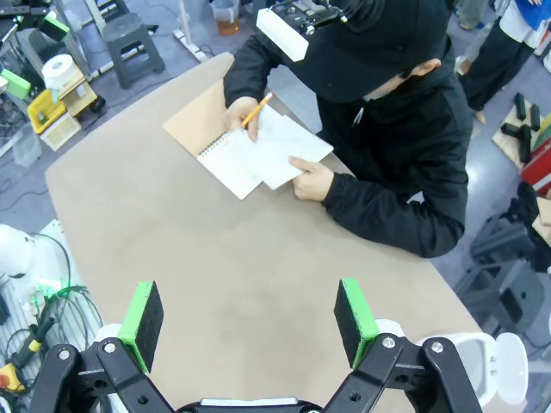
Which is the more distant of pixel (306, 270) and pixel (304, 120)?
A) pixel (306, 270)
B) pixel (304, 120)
B
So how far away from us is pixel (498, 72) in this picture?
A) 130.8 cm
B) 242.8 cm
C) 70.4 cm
A
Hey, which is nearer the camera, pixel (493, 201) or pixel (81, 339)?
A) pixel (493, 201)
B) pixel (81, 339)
B
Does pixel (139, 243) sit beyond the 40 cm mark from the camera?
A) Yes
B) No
A
